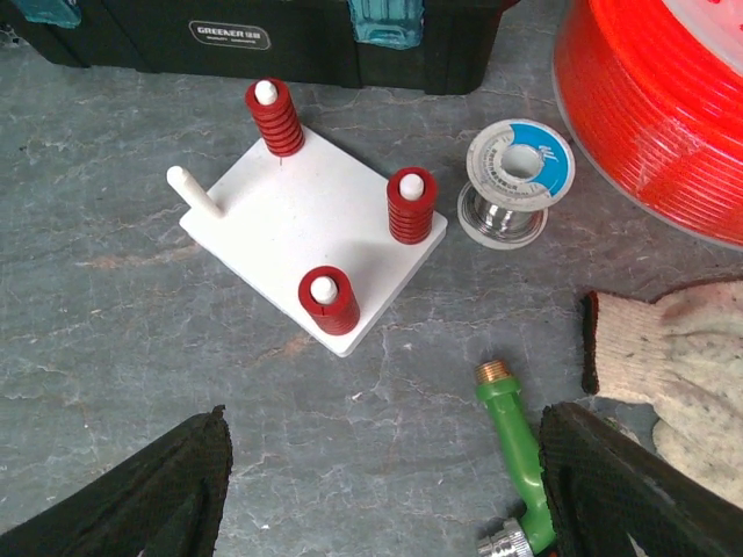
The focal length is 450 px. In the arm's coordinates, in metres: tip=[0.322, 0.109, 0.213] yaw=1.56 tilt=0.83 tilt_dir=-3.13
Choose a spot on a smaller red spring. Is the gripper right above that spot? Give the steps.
Smaller red spring: pixel (276, 121)
Where the gripper would land: (387, 443)
Error right in the image ≈ -0.070 m
Error up in the image ≈ 0.202 m
Image right, in the arm's axes = (cos(yaw), sin(yaw)) = (cos(1.56), sin(1.56)) = (0.011, 1.000)
Image up, in the arm's axes = (-sin(yaw), cos(yaw)) = (-1.000, 0.011)
Move = error right · image right + error up · image up = -0.070 · (0.011, 1.000) + 0.202 · (-1.000, 0.011) = (-0.203, -0.068) m
Target = tip + move = (0.322, 0.109) + (-0.203, -0.068) = (0.119, 0.041) m
Distance to move = √((-0.203)² + (-0.068)²) = 0.214 m
Lined up (within 0.02 m)? 0.214 ≥ 0.02, so no
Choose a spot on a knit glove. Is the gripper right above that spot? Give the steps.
Knit glove: pixel (669, 353)
Where the gripper would land: (387, 443)
Error right in the image ≈ 0.178 m
Error up in the image ≈ 0.051 m
Image right, in the arm's axes = (cos(yaw), sin(yaw)) = (cos(1.56), sin(1.56)) = (0.011, 1.000)
Image up, in the arm's axes = (-sin(yaw), cos(yaw)) = (-1.000, 0.011)
Move = error right · image right + error up · image up = 0.178 · (0.011, 1.000) + 0.051 · (-1.000, 0.011) = (-0.049, 0.179) m
Target = tip + move = (0.322, 0.109) + (-0.049, 0.179) = (0.273, 0.288) m
Distance to move = √((-0.049)² + 0.179²) = 0.186 m
Lined up (within 0.02 m)? 0.186 ≥ 0.02, so no
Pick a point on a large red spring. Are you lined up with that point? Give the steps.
Large red spring: pixel (409, 208)
Where the gripper would land: (387, 443)
Error right in the image ≈ 0.016 m
Error up in the image ≈ 0.129 m
Image right, in the arm's axes = (cos(yaw), sin(yaw)) = (cos(1.56), sin(1.56)) = (0.011, 1.000)
Image up, in the arm's axes = (-sin(yaw), cos(yaw)) = (-1.000, 0.011)
Move = error right · image right + error up · image up = 0.016 · (0.011, 1.000) + 0.129 · (-1.000, 0.011) = (-0.129, 0.017) m
Target = tip + move = (0.322, 0.109) + (-0.129, 0.017) = (0.193, 0.126) m
Distance to move = √((-0.129)² + 0.017²) = 0.130 m
Lined up (within 0.02 m)? 0.130 ≥ 0.02, so no
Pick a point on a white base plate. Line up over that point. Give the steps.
White base plate: pixel (303, 211)
Where the gripper would land: (387, 443)
Error right in the image ≈ -0.058 m
Error up in the image ≈ 0.156 m
Image right, in the arm's axes = (cos(yaw), sin(yaw)) = (cos(1.56), sin(1.56)) = (0.011, 1.000)
Image up, in the arm's axes = (-sin(yaw), cos(yaw)) = (-1.000, 0.011)
Move = error right · image right + error up · image up = -0.058 · (0.011, 1.000) + 0.156 · (-1.000, 0.011) = (-0.157, -0.056) m
Target = tip + move = (0.322, 0.109) + (-0.157, -0.056) = (0.165, 0.053) m
Distance to move = √((-0.157)² + (-0.056)²) = 0.167 m
Lined up before moving (within 0.02 m)? 0.167 ≥ 0.02, so no
